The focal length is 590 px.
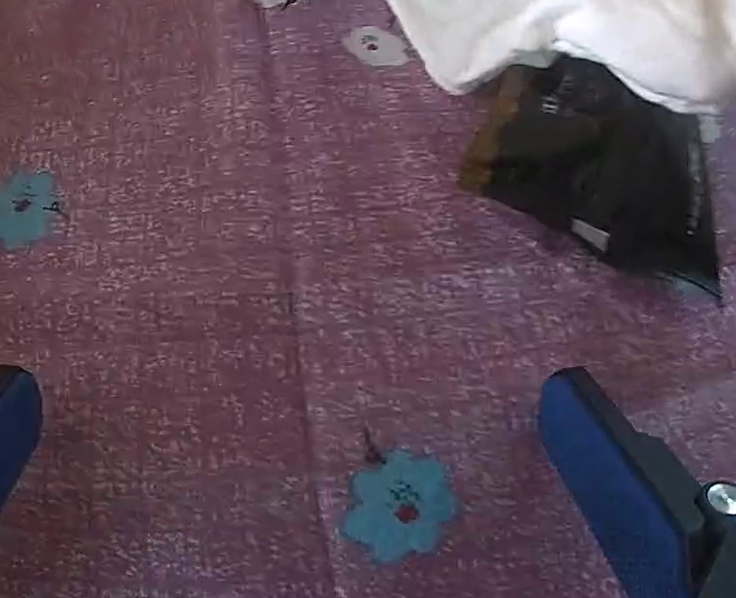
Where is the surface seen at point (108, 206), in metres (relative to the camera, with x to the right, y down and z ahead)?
(-0.064, -0.022, 0.135)

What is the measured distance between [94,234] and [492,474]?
0.347ft

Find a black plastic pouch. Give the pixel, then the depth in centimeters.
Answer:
(613, 168), 12.0 centimeters

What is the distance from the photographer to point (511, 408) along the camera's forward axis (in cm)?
12.3

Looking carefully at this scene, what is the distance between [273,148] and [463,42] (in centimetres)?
6.1

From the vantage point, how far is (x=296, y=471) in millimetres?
114

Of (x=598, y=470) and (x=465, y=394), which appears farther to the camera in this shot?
(x=465, y=394)

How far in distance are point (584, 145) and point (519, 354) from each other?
4.7 cm

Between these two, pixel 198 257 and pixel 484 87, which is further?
pixel 484 87

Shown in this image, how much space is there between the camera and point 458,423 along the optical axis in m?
0.121

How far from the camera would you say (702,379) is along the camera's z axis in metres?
0.127

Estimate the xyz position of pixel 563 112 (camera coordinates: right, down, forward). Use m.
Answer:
(0.044, -0.039, 0.120)

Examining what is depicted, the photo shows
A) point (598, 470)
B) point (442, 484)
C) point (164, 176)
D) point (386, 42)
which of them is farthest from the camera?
point (386, 42)

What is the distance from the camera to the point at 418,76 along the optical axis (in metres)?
0.159

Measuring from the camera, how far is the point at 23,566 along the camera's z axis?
0.099 meters

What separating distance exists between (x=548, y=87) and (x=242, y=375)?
0.091m

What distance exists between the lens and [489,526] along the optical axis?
0.368 feet

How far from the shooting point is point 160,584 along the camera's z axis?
0.102 m
